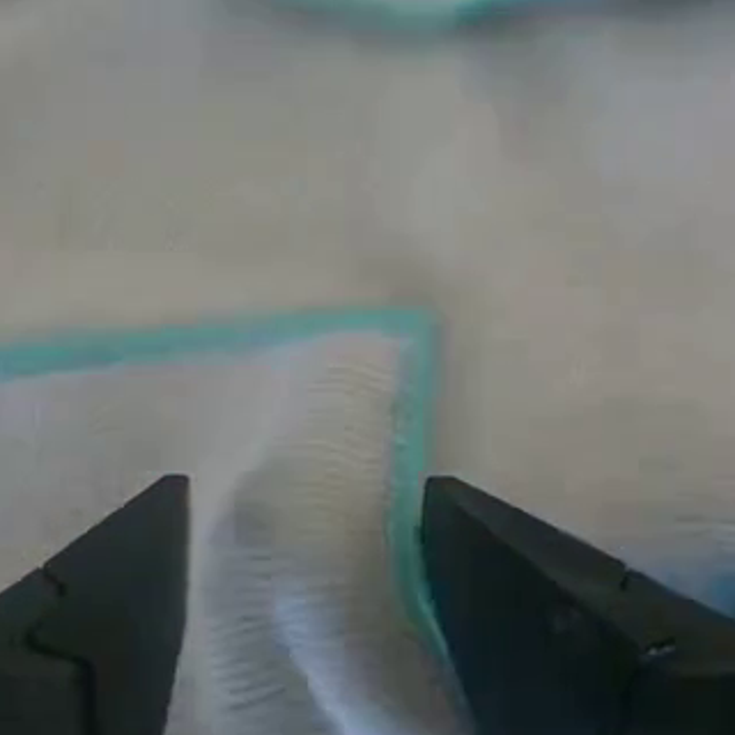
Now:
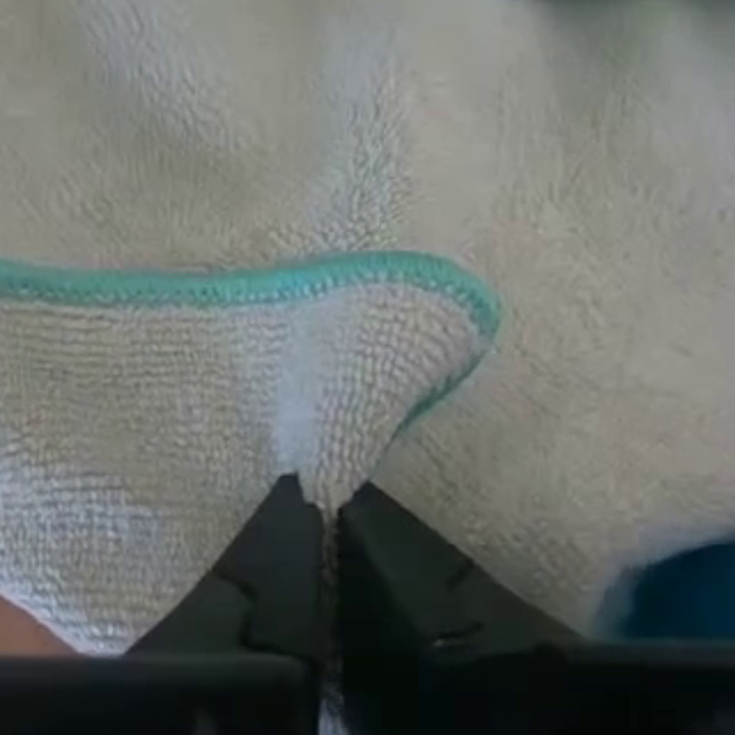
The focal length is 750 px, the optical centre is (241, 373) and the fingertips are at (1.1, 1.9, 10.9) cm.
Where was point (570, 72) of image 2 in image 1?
[485, 107]
